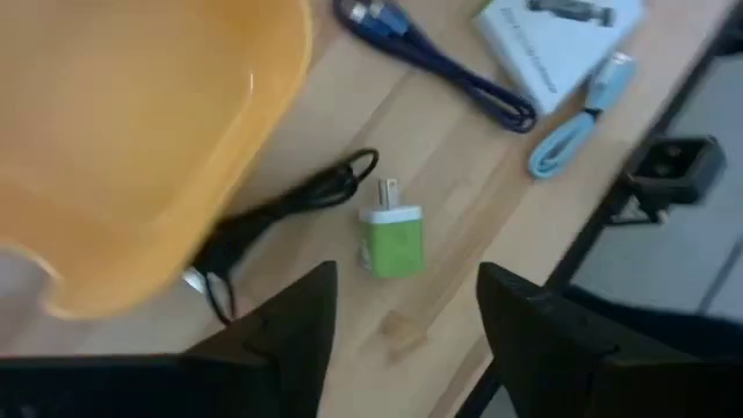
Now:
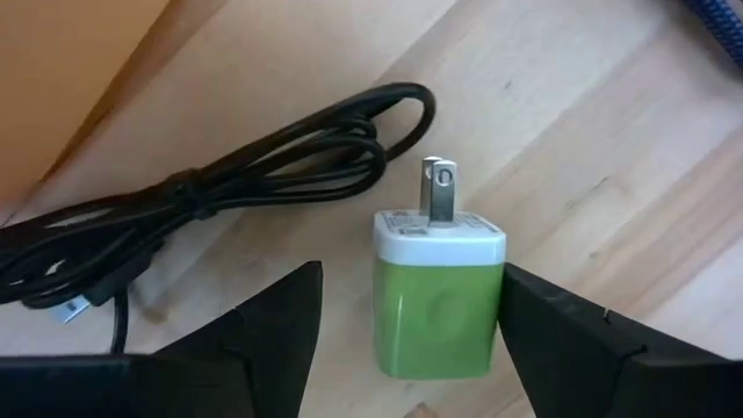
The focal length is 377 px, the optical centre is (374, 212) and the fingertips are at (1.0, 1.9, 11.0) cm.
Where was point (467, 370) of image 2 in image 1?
[414, 268]
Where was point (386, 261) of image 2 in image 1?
[373, 223]
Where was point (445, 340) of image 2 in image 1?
[402, 255]
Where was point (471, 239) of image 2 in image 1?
[408, 209]
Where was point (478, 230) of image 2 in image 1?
[410, 206]
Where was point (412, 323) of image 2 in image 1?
[387, 249]
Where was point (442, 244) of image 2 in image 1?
[396, 213]
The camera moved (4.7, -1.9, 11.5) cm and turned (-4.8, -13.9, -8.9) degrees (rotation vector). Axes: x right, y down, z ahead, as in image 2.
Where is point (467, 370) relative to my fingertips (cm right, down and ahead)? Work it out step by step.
In image 1: (414, 268)
Lens distortion: small
With the camera's turn undone = (414, 268) rotated by (4.8, 13.9, 8.9) degrees = (502, 251)
Parallax in y = 251 - 370 = -119 px
Pixels from centre = 251 - 212 = 39 px
Depth = (focal length * move down - pixels from centre * move ahead) / parallax = (377 * (-1.9) - 39 * 11.5) / (-119) = (-716.3 - 448.5) / (-119) = -1164.8 / (-119) = 9.8 cm
Right of the camera = (x - centre x) * depth / focal length = (467 - 374) * 9.8 / 377 = 2.4 cm
Down from the camera = (y - centre y) * depth / focal length = (370 - 212) * 9.8 / 377 = 4.1 cm
From the fingertips = (right, down, depth) - fingertips = (2.4, 4.1, 9.8) - (1.0, 1.9, 11.0) = (1.4, 2.2, -1.2) cm
Between the fingers? maybe
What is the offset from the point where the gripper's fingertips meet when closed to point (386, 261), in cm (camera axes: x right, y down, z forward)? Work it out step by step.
In image 1: (373, 223)
Lens distortion: small
With the camera's turn undone = (373, 223) rotated by (4.8, 13.9, 8.9) degrees = (467, 198)
Parallax in x = 467 - 386 = 81 px
Pixels from centre = 467 - 374 = 93 px
Depth = (focal length * move right - pixels from centre * move ahead) / parallax = (377 * 4.7 - 93 * 11.5) / 81 = (1771.9 - 1069.5) / 81 = 702.4 / 81 = 8.7 cm
Right of the camera = (x - centre x) * depth / focal length = (386 - 374) * 8.7 / 377 = 0.3 cm
Down from the camera = (y - centre y) * depth / focal length = (261 - 212) * 8.7 / 377 = 1.1 cm
From the fingertips = (right, down, depth) - fingertips = (0.3, 1.1, 8.7) - (1.0, 1.9, 11.0) = (-0.7, -0.8, -2.3) cm
Between the fingers? maybe
